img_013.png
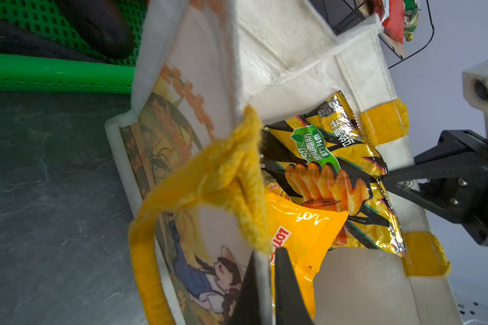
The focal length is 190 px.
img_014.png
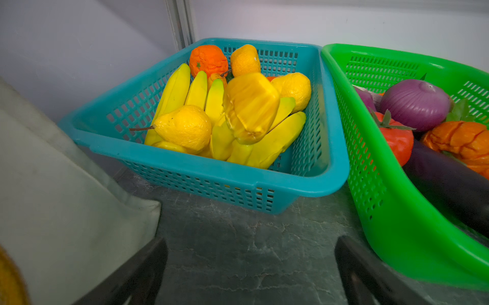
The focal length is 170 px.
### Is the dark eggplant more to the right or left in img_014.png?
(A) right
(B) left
A

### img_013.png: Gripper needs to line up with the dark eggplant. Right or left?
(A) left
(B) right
A

